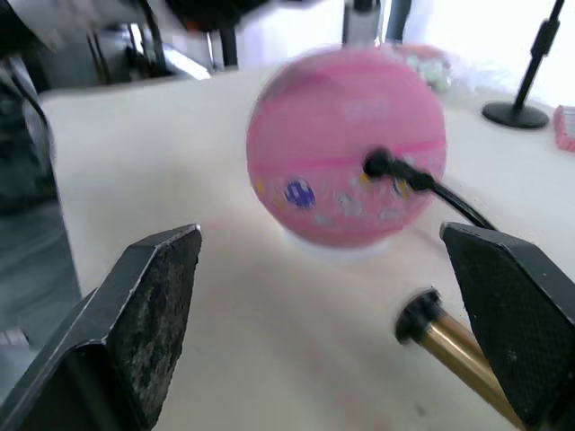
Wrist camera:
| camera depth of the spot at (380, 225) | 275 millimeters |
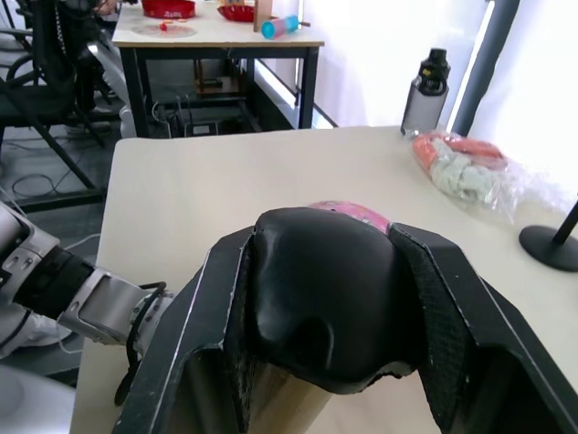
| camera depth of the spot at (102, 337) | 355 millimeters |
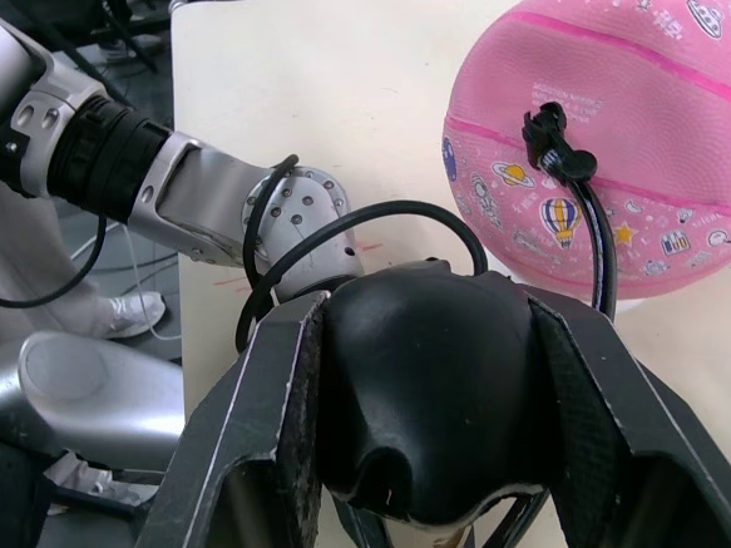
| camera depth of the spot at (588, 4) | 218 millimeters |
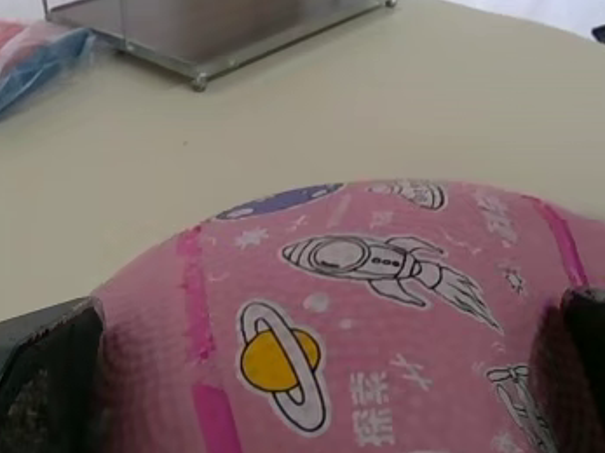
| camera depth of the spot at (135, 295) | 104 millimeters |
